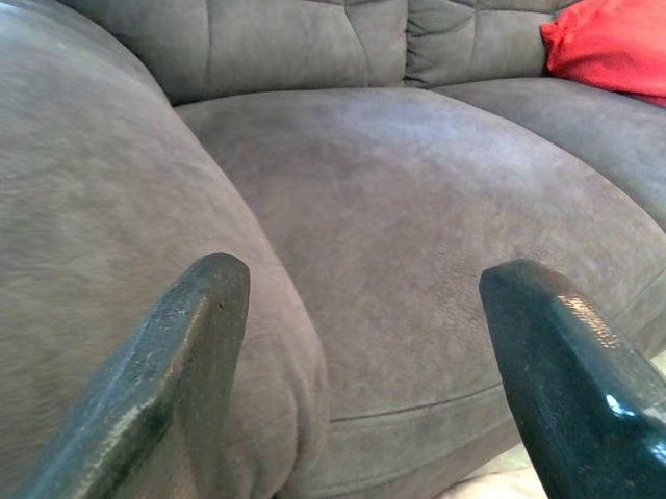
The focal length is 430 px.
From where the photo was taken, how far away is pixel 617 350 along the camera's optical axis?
0.191 ft

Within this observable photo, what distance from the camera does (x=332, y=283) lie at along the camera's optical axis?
29.6 centimetres

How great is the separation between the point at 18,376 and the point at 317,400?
10.8cm

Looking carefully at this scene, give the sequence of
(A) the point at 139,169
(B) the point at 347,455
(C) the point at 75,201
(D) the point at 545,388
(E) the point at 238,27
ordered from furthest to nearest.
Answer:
(E) the point at 238,27 > (B) the point at 347,455 > (A) the point at 139,169 > (C) the point at 75,201 > (D) the point at 545,388

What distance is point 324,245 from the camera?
320 millimetres

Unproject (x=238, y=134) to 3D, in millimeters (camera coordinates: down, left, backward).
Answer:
(-122, 106, -459)

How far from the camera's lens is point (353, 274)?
30.3 cm

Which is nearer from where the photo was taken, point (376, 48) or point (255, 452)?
point (255, 452)

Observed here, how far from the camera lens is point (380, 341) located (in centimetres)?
27.6

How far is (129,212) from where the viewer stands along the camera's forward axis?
0.150 metres

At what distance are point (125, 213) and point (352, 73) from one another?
603 mm

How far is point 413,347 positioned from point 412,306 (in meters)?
0.030

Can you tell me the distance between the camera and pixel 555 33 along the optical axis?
854mm

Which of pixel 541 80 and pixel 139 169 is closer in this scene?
pixel 139 169

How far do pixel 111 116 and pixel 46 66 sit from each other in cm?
5.6

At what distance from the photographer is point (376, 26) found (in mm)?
695

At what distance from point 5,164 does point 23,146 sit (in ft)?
0.052

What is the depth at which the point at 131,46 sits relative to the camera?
0.508 metres

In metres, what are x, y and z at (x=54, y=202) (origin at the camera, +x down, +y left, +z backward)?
(-0.014, 0.090, -0.134)

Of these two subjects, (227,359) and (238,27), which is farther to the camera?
(238,27)

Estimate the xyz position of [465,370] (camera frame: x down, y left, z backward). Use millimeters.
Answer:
(87, -91, -292)

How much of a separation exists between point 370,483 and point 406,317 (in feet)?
0.350

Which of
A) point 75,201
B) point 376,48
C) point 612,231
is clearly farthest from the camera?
point 376,48
